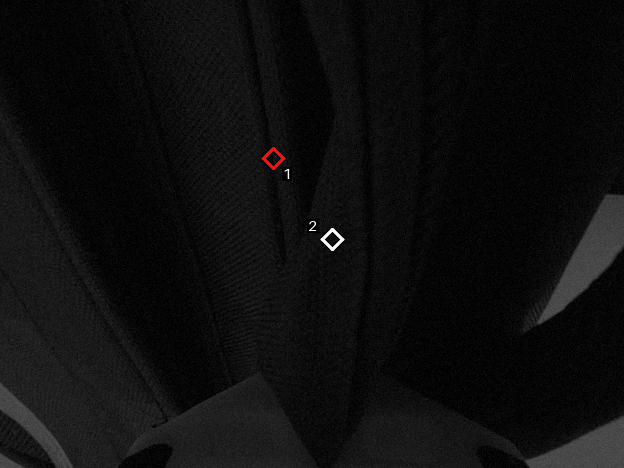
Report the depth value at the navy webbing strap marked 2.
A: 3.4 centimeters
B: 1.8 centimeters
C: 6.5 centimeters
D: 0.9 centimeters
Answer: C
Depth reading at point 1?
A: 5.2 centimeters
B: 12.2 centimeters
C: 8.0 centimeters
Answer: C
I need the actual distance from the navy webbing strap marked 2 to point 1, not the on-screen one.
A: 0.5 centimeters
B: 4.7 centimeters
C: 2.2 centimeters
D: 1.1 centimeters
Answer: C
